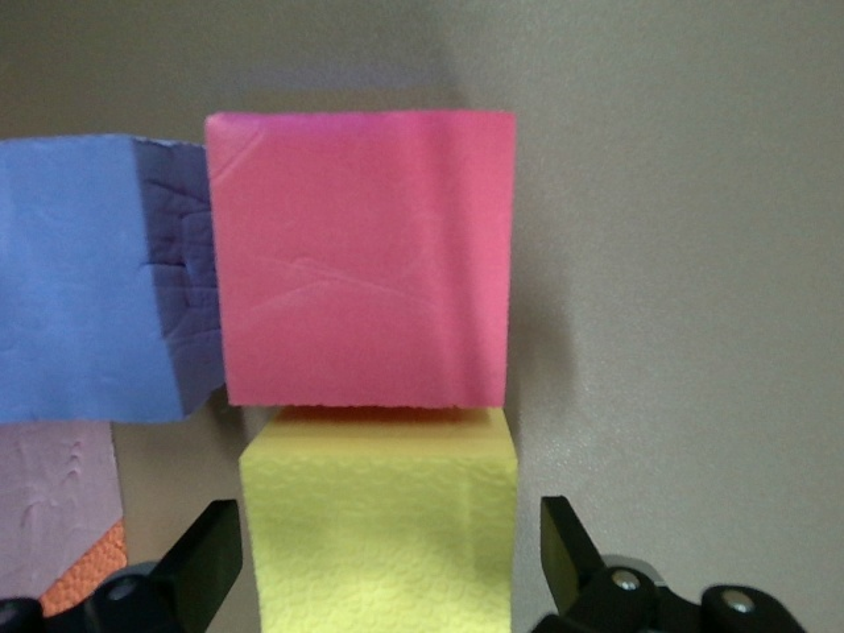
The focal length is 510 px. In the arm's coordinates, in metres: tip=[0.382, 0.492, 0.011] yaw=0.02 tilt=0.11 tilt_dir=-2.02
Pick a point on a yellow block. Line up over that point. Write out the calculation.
Yellow block: pixel (376, 526)
Spot straight below the gripper: (391, 504)
Error right in the image ≈ 0.003 m
Error up in the image ≈ 0.027 m (measured parallel to the ground, though from here the point appears below the landing spot)
Image right, in the arm's axes = (cos(yaw), sin(yaw)) = (cos(0.02), sin(0.02)) = (1.000, 0.020)
Image up, in the arm's axes = (-sin(yaw), cos(yaw)) = (-0.020, 1.000)
Move = error right × image right + error up × image up = 0.003 × (1.000, 0.020) + 0.027 × (-0.020, 1.000) = (0.002, 0.027) m
Target = tip + move = (0.382, 0.492) + (0.002, 0.027) = (0.384, 0.519) m
Length of the move = √(0.002² + 0.027²) = 0.027 m
Lined up before moving (within 0.02 m)? 0.027 ≥ 0.02, so no
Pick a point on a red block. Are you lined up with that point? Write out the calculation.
Red block: pixel (363, 257)
Spot straight below the gripper: (391, 504)
Error right in the image ≈ 0.002 m
Error up in the image ≈ 0.084 m
Image right, in the arm's axes = (cos(yaw), sin(yaw)) = (cos(0.02), sin(0.02)) = (1.000, 0.020)
Image up, in the arm's axes = (-sin(yaw), cos(yaw)) = (-0.020, 1.000)
Move = error right × image right + error up × image up = 0.002 × (1.000, 0.020) + 0.084 × (-0.020, 1.000) = (0.000, 0.084) m
Target = tip + move = (0.382, 0.492) + (0.000, 0.084) = (0.382, 0.576) m
Length of the move = √(0.000² + 0.084²) = 0.084 m
Lined up (within 0.02 m)? 0.084 ≥ 0.02, so no
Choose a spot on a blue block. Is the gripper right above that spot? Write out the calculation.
Blue block: pixel (85, 276)
Spot straight below the gripper: (391, 504)
Error right in the image ≈ -0.055 m
Error up in the image ≈ 0.080 m
Image right, in the arm's axes = (cos(yaw), sin(yaw)) = (cos(0.02), sin(0.02)) = (1.000, 0.020)
Image up, in the arm's axes = (-sin(yaw), cos(yaw)) = (-0.020, 1.000)
Move = error right × image right + error up × image up = -0.055 × (1.000, 0.020) + 0.080 × (-0.020, 1.000) = (-0.057, 0.079) m
Target = tip + move = (0.382, 0.492) + (-0.057, 0.079) = (0.325, 0.571) m
Length of the move = √((-0.057)² + 0.079²) = 0.097 m
Lined up (within 0.02 m)? 0.097 ≥ 0.02, so no
